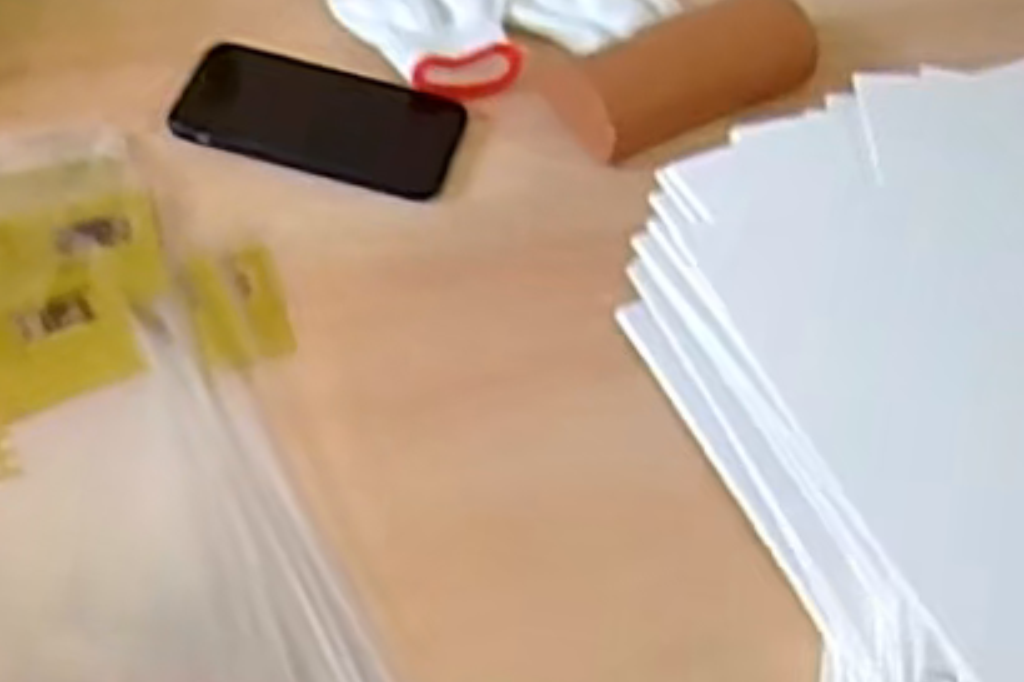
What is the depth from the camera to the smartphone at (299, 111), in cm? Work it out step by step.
Edges: (184, 83), (457, 154)
Actual span across the view ~ 15.1 cm
Span in the image = sqrt((457 - 184)**2 + (154 - 83)**2) = 282 px
Focal length ~ 1460 px
Distance from the camera = focal length * actual span / span in the image = 1460 * 15.1 / 282 = 78.2 cm
